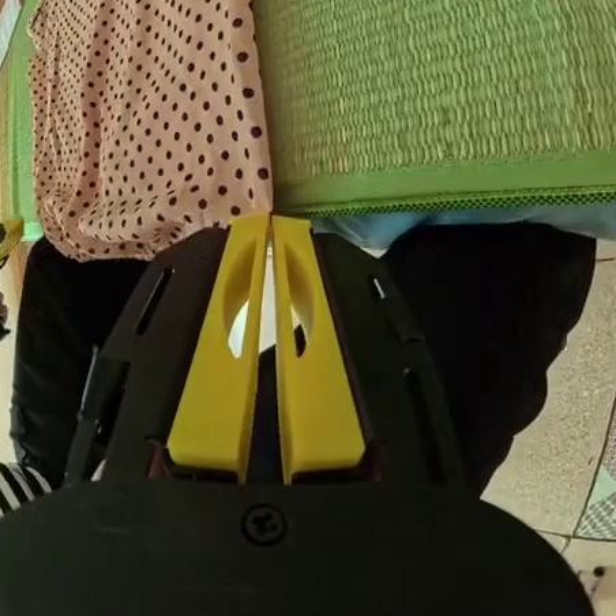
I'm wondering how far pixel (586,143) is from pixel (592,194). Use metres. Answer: 0.019 metres
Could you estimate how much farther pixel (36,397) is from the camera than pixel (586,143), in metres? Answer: 0.296 metres
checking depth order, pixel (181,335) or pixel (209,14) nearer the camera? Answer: pixel (181,335)
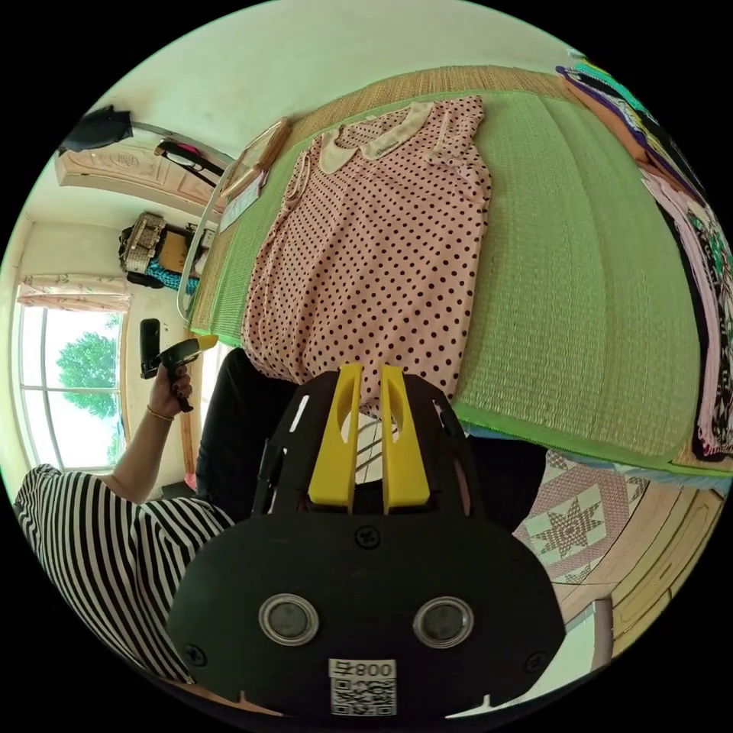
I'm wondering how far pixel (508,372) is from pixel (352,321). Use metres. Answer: 0.202 metres
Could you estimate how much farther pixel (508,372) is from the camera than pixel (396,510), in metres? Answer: 0.137 metres
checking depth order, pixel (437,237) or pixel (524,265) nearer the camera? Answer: pixel (524,265)
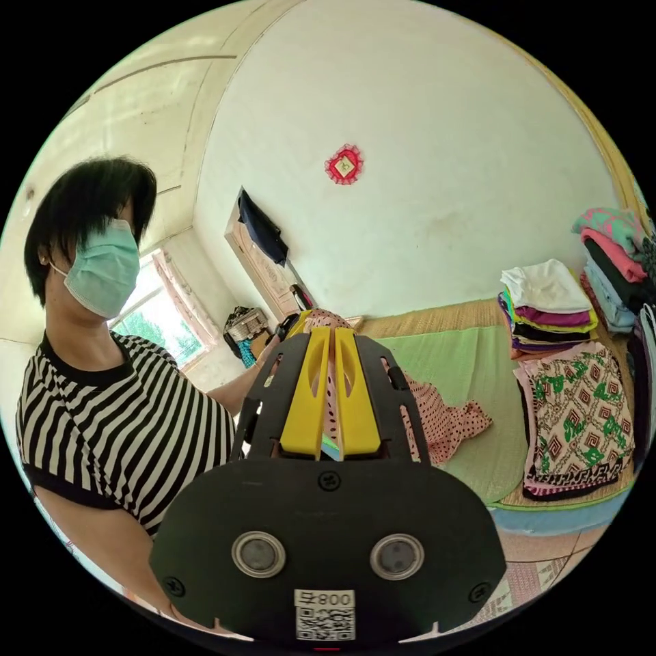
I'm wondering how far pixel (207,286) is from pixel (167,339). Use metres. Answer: 1.247 metres
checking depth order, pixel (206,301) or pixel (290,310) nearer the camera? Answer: pixel (290,310)
